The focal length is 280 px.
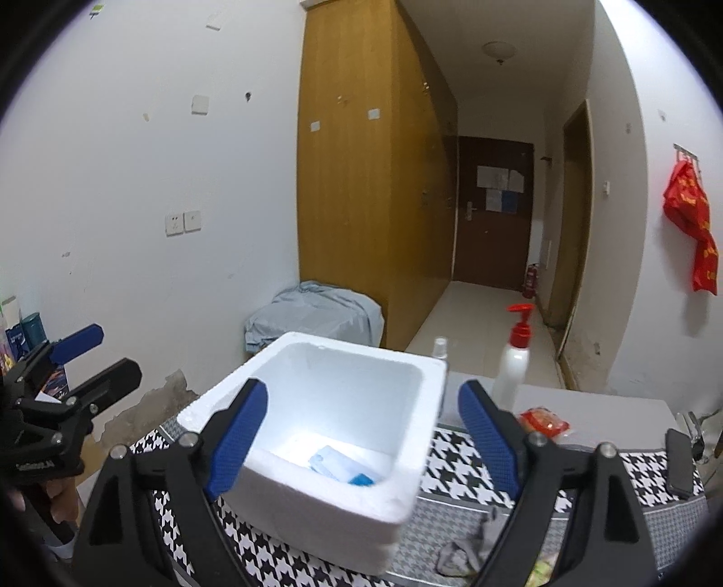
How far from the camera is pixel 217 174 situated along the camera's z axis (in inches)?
39.70

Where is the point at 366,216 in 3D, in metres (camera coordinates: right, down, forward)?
(0.022, -0.471, 1.394)

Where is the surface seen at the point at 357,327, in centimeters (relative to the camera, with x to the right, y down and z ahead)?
(-2.5, 9.7, 134.7)

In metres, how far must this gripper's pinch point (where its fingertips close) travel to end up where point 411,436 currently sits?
0.07

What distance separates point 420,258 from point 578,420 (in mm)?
1783

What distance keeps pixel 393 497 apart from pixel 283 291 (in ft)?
5.12

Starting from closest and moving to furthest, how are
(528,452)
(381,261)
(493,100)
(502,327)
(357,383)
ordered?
(528,452)
(357,383)
(381,261)
(502,327)
(493,100)

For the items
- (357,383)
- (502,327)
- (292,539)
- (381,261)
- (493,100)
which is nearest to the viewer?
(292,539)

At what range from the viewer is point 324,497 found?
124 millimetres

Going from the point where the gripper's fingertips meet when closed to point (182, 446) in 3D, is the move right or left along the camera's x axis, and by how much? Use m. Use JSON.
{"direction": "left", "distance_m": 0.056}

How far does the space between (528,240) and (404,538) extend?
381.4 centimetres

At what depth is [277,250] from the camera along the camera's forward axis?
4.882 feet

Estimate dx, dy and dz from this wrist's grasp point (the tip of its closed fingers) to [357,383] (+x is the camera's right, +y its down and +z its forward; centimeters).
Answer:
(-0.7, 4.4, 15.5)

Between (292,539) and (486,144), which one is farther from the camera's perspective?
(486,144)

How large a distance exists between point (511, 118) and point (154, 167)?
3912 mm

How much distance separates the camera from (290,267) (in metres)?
1.63

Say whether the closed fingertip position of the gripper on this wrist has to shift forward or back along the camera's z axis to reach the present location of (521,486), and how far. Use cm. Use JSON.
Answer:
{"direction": "back", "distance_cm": 7.3}

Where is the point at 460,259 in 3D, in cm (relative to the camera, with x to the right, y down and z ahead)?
(137.3, -66.1, 366.8)

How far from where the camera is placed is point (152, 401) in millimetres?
869

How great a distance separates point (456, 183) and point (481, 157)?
51.7cm

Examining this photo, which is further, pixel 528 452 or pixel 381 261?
pixel 381 261

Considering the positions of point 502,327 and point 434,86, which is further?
point 502,327

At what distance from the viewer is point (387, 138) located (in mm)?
1195

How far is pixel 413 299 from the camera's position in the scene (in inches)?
79.32

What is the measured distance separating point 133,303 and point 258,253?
28.27 inches

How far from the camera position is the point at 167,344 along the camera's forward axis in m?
0.94

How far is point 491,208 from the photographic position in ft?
10.62
